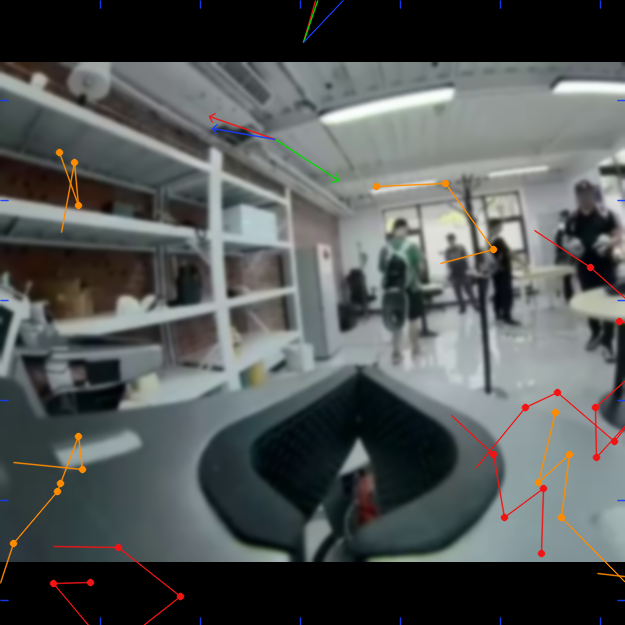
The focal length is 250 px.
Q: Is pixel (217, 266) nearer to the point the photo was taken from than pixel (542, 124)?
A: yes
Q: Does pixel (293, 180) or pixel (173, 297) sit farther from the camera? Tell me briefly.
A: The farther one is pixel (293, 180).
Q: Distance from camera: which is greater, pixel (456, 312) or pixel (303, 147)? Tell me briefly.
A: It would be pixel (456, 312).
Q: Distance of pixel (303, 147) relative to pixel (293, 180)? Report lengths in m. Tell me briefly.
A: 0.49m or so.
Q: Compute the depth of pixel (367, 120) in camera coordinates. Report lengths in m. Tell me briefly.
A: I'd estimate 2.31m.
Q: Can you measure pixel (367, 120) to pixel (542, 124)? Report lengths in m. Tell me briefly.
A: Approximately 2.49m.
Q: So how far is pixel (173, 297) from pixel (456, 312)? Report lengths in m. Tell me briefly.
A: roughly 4.65m
